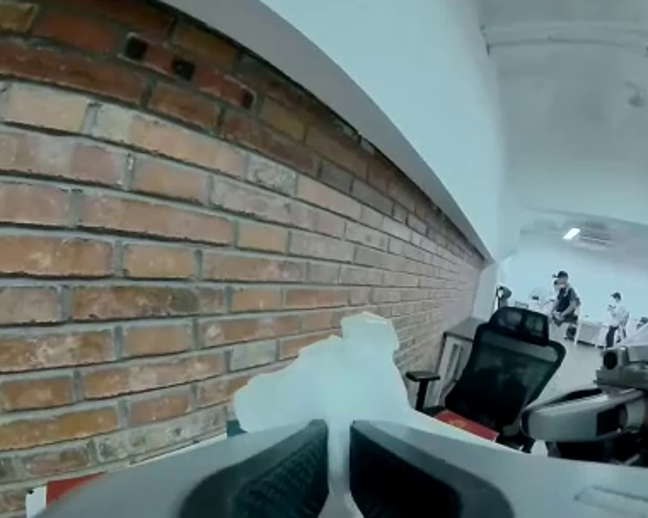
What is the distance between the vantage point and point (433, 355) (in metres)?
1.575

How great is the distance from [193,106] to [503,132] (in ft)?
9.133

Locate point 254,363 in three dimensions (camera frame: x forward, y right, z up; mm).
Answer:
(484, -143, -210)

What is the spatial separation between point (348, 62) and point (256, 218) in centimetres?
31.5

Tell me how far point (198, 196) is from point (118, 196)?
0.382 feet

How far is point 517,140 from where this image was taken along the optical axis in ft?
8.039

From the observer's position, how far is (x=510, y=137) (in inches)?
98.44

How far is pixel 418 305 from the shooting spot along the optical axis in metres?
1.160

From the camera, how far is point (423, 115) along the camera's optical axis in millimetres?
638

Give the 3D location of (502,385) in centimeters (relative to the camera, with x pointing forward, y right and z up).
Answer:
(106.0, 93.1, -63.4)

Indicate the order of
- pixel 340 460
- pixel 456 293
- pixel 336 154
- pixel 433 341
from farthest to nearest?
1. pixel 456 293
2. pixel 433 341
3. pixel 336 154
4. pixel 340 460

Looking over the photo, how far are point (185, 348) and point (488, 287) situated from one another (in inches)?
120.87

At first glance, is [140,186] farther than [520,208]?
No

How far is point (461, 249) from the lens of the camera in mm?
1713

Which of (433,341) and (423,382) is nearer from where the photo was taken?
(423,382)

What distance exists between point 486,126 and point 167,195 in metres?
1.783

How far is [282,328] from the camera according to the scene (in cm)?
53.4

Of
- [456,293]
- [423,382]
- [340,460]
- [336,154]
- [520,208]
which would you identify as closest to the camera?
[340,460]

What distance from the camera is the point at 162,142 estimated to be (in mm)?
327

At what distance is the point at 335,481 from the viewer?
0.278ft

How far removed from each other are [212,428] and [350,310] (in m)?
0.467

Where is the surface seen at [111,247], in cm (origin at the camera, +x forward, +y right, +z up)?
(29.0, -28.0, 2.3)
